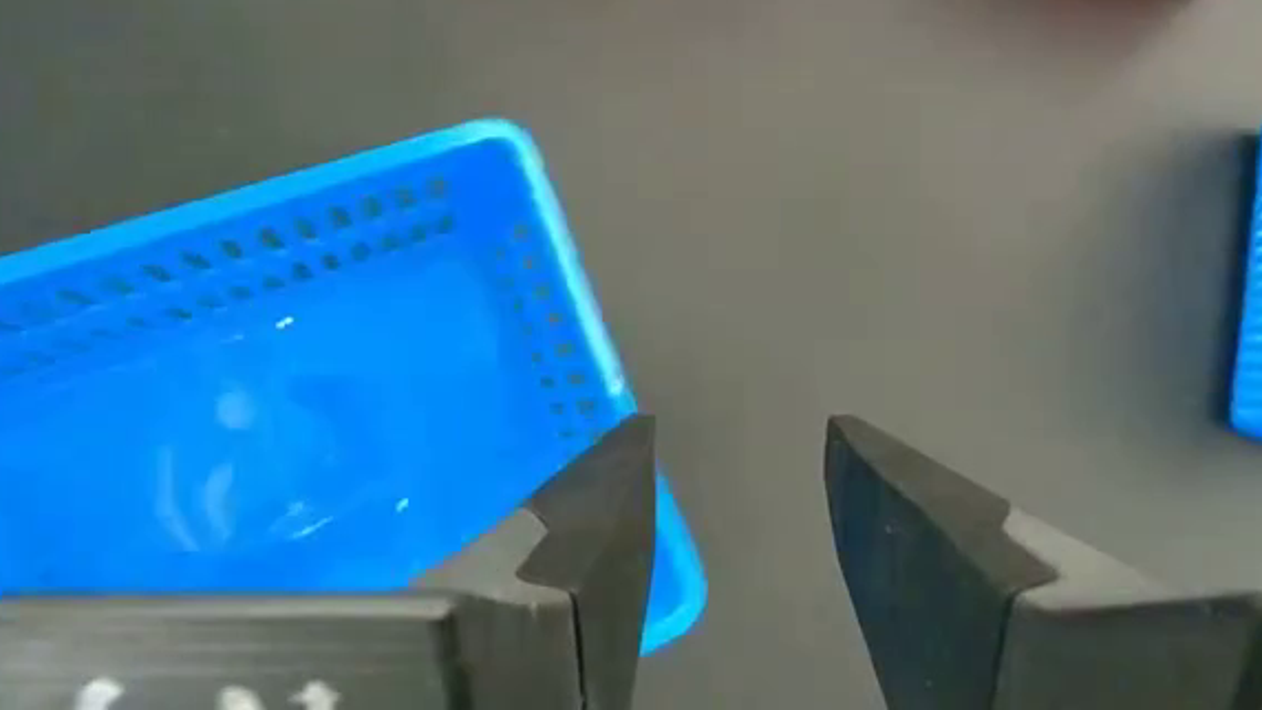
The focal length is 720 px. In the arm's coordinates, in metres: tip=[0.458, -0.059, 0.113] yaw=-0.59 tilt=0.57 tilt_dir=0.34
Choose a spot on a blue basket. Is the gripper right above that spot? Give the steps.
Blue basket: pixel (292, 369)
Where the gripper would land: (588, 419)
Gap right in the image ≈ -0.077 m
Gap up in the image ≈ 0.012 m
Image right, in the arm's axes = (cos(yaw), sin(yaw)) = (cos(-0.59), sin(-0.59)) = (0.831, -0.556)
Image up, in the arm's axes = (-sin(yaw), cos(yaw)) = (0.556, 0.831)
Move = gap right × image right + gap up × image up = -0.077 × (0.831, -0.556) + 0.012 × (0.556, 0.831) = (-0.057, 0.053) m
Goal = tip + move = (0.458, -0.059) + (-0.057, 0.053) = (0.401, -0.006) m
Distance to move = √((-0.057)² + 0.053²) = 0.078 m
Lined up (within 0.02 m)? 0.078 ≥ 0.02, so no
